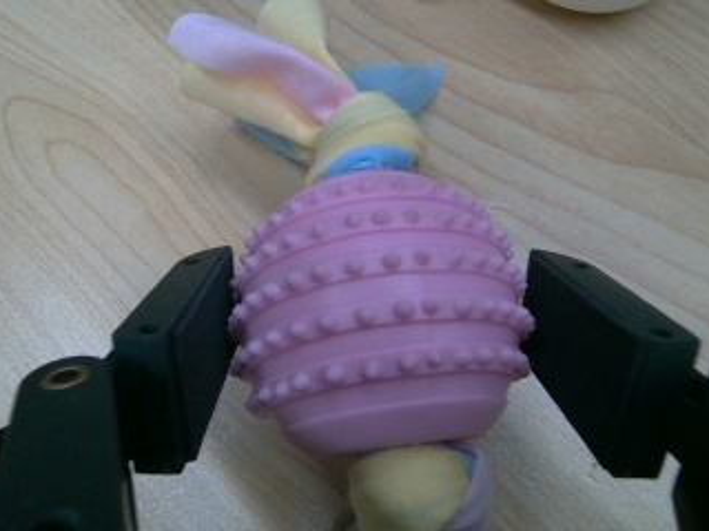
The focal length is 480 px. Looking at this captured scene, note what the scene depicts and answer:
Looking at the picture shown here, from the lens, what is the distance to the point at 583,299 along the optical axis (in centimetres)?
8.0

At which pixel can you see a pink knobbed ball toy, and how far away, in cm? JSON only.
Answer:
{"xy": [379, 332], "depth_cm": 6.6}

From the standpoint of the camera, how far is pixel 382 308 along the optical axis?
6.6 centimetres

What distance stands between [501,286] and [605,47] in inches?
4.75

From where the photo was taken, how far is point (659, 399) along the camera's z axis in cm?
7.0

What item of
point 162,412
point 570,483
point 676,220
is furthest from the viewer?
point 676,220

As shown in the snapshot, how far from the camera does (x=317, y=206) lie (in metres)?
0.074

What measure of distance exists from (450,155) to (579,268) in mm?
62

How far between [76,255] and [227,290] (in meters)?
0.064

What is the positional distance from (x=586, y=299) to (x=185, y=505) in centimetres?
9.7

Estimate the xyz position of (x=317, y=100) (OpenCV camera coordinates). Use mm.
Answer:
(-7, -32, 92)

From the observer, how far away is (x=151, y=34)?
15.2 cm

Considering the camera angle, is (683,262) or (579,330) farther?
(683,262)

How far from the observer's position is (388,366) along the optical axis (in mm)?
65

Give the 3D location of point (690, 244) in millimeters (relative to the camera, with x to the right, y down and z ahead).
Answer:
(92, -6, 135)

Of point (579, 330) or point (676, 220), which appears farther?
point (676, 220)

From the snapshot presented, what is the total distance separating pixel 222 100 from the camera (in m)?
0.114

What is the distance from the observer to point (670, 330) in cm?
6.9
